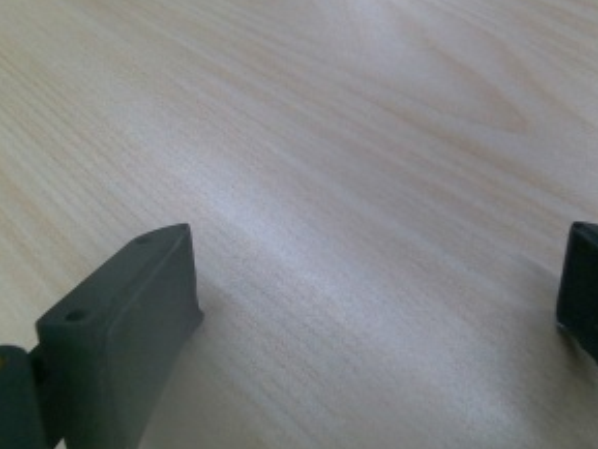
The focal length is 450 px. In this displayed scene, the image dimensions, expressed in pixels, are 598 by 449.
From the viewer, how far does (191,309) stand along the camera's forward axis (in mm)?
101

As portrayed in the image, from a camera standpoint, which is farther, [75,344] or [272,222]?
[272,222]

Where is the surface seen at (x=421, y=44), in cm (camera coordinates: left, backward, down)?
(-3.9, -13.8, -5.7)

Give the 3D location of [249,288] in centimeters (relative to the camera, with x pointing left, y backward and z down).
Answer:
(1.1, -10.7, 1.5)

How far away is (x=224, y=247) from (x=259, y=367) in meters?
0.031

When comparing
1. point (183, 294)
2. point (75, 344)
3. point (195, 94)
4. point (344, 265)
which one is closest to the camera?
point (75, 344)

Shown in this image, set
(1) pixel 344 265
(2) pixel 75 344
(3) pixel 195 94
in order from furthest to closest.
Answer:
(3) pixel 195 94
(1) pixel 344 265
(2) pixel 75 344

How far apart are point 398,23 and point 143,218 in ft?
0.326

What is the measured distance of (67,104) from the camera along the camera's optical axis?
13.9 cm

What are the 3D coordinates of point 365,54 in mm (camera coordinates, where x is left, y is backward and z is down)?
(-21, -138, -53)

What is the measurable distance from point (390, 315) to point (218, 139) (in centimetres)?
6.8

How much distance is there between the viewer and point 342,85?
13.3cm

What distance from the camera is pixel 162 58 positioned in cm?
14.5

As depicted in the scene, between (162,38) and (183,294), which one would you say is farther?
(162,38)

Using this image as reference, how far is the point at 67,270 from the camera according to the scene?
113 mm

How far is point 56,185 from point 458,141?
4.29 inches

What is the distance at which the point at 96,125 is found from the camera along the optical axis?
0.135 metres

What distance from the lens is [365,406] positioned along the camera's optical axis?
0.092m

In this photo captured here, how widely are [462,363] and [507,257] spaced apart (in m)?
0.028

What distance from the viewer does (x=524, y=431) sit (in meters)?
0.086

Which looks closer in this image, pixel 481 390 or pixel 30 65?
pixel 481 390

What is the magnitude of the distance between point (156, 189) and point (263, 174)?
0.094 feet

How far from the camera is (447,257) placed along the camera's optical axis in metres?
0.105
